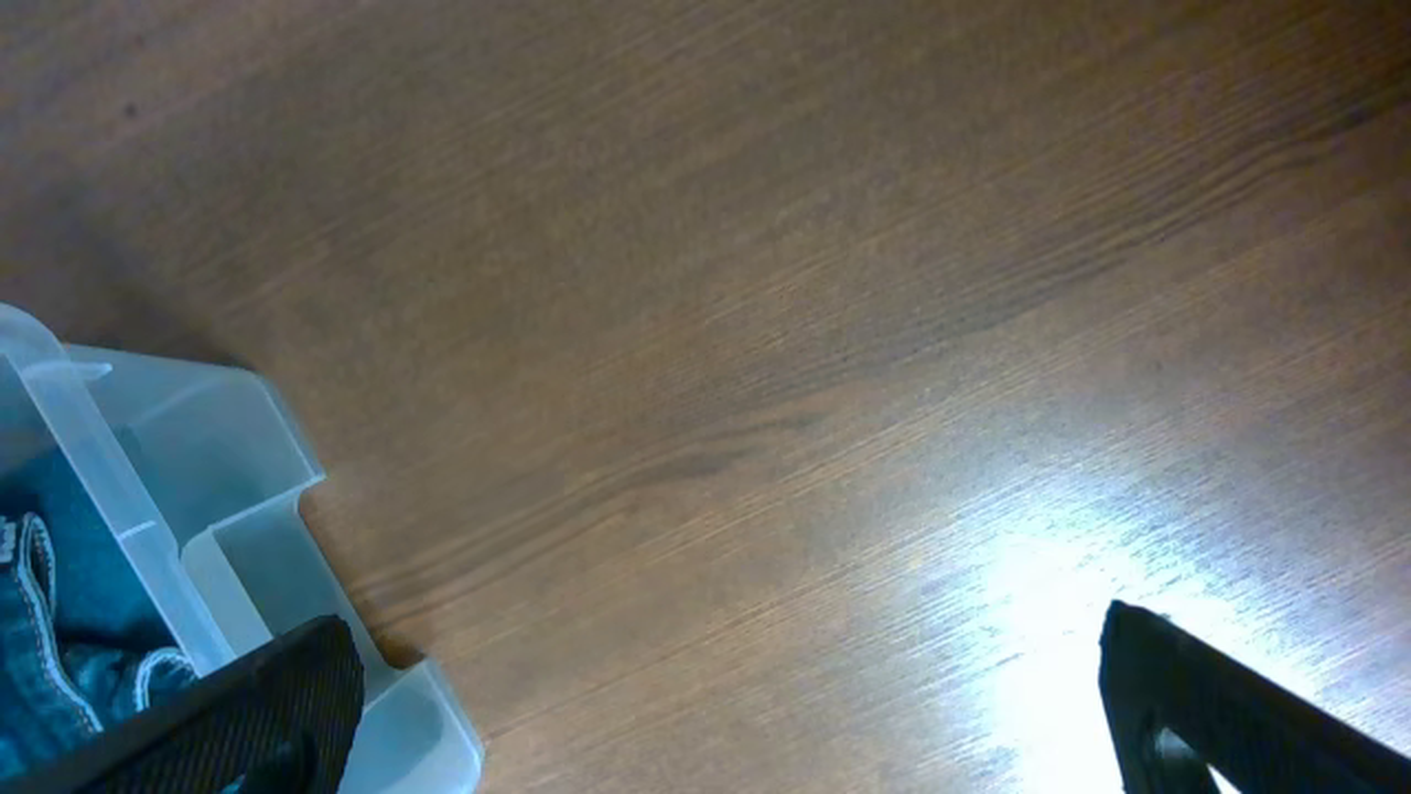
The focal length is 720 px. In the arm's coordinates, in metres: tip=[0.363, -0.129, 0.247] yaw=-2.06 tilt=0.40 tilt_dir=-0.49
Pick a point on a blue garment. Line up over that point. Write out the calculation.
Blue garment: pixel (76, 684)
Spot straight below the gripper: (701, 453)
Offset right in the image ≈ -0.311 m
Offset up in the image ≈ -0.118 m
Image right, in the arm's axes = (cos(yaw), sin(yaw)) = (cos(-2.06), sin(-2.06)) = (-0.470, -0.883)
Image up, in the arm's axes = (-sin(yaw), cos(yaw)) = (0.883, -0.470)
Move = offset right × image right + offset up × image up = -0.311 × (-0.470, -0.883) + (-0.118) × (0.883, -0.470) = (0.042, 0.330) m
Target = tip + move = (0.363, -0.129) + (0.042, 0.330) = (0.405, 0.201) m
Length of the move = √(0.042² + 0.330²) = 0.333 m
Lined up before the move (within 0.02 m)? 0.333 ≥ 0.02, so no
